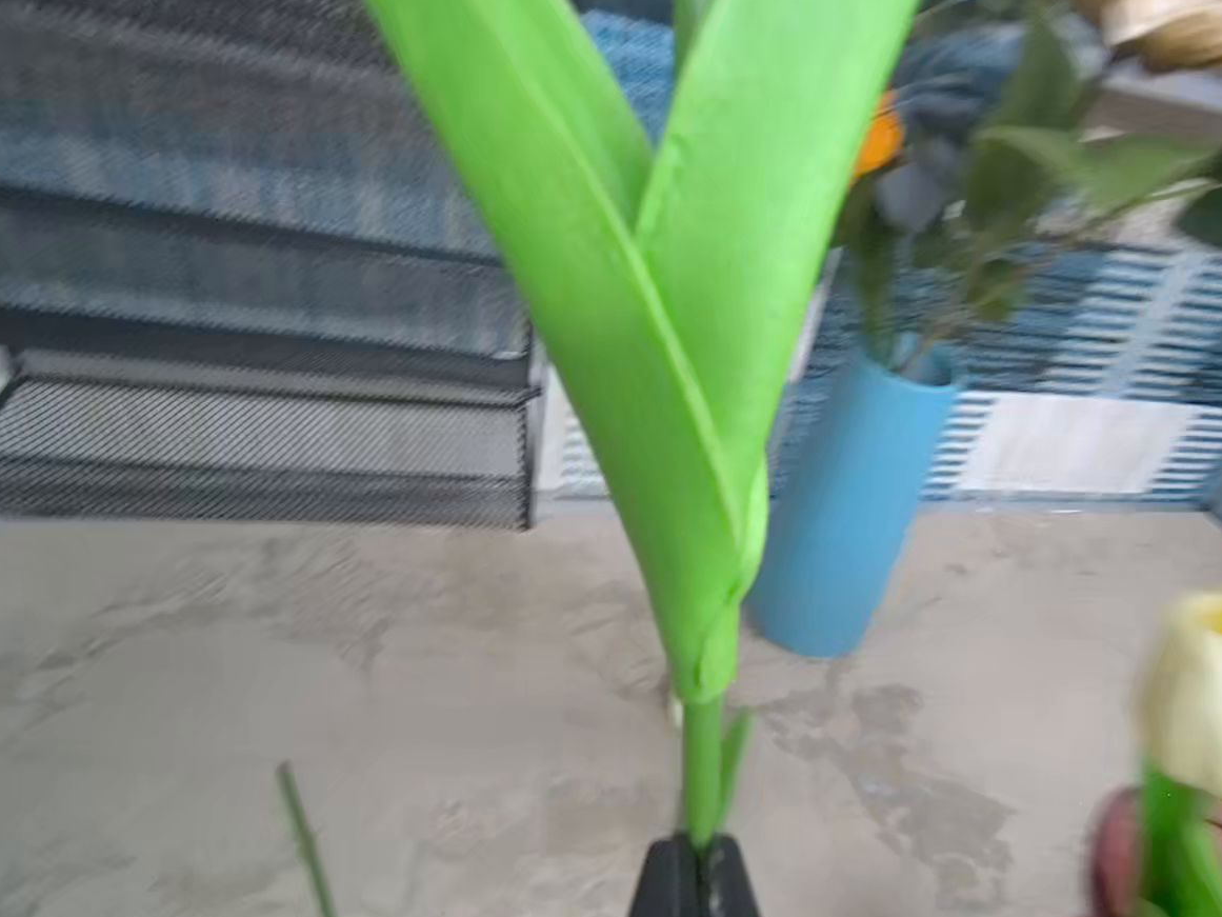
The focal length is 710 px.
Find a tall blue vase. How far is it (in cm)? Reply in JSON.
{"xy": [847, 505], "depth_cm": 44.7}
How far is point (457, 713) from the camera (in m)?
0.44
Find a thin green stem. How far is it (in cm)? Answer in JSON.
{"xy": [693, 10], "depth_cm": 7.3}
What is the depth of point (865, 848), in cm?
42.8
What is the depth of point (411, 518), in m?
0.56
